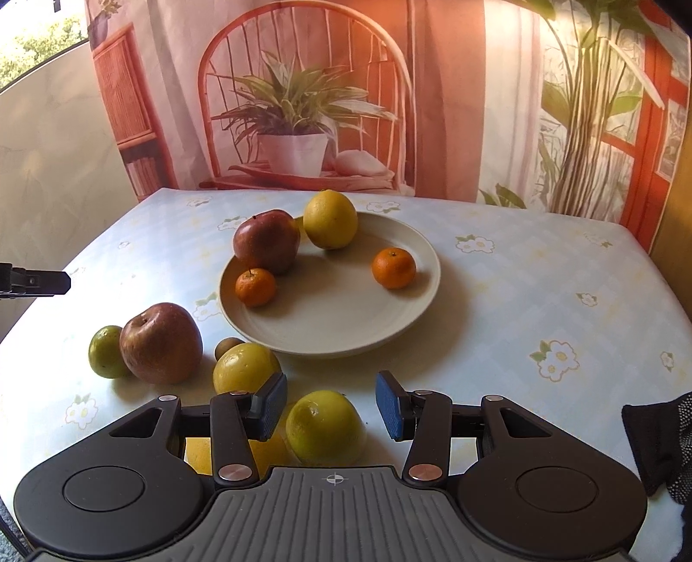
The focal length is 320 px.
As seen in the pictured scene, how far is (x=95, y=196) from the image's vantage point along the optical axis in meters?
0.817

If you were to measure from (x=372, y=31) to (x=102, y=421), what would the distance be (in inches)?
22.66

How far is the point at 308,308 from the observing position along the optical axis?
0.276m

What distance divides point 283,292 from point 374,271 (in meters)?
0.084

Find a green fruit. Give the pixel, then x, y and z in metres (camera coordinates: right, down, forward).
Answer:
(104,351), at (-0.189, 0.041, 0.220)

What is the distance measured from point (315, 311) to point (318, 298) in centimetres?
1.4

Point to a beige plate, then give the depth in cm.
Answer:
(333, 320), 26.4 cm

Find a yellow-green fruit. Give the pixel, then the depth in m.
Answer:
[325, 426], 0.155 m

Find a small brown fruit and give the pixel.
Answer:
(227,346)

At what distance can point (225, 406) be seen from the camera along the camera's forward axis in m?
0.088

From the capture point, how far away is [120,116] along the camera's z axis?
0.564m

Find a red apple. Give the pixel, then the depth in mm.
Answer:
(266, 240), 276 mm

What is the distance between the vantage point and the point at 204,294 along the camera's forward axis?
0.313 m

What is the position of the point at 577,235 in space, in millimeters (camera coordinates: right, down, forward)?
(325, -89, 328)

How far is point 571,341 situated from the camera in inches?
8.55

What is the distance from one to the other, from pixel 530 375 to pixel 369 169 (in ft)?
1.405

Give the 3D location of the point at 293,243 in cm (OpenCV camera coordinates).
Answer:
(-3.5, -5.5, 29.7)

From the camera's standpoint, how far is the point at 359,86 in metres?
0.419

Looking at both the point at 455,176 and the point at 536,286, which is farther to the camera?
the point at 455,176

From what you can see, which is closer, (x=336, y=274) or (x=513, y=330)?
(x=513, y=330)

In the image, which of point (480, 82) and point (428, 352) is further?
point (480, 82)

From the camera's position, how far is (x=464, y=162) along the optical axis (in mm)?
462

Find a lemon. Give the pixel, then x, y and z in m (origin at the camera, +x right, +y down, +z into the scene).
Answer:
[331, 218], at (0.000, -0.080, 0.301)
